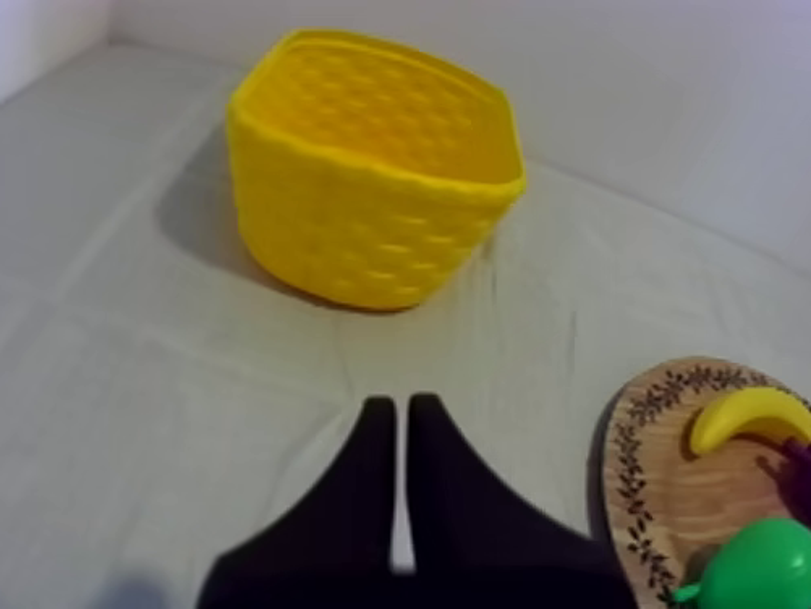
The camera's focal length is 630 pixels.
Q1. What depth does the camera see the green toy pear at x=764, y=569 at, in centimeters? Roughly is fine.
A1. 28 cm

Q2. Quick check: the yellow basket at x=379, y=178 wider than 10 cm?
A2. yep

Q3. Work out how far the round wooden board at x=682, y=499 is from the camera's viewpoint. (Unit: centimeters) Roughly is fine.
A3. 37 cm

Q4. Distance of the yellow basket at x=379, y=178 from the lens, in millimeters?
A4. 342 mm

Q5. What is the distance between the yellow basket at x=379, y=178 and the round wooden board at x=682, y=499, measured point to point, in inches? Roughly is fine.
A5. 11 in

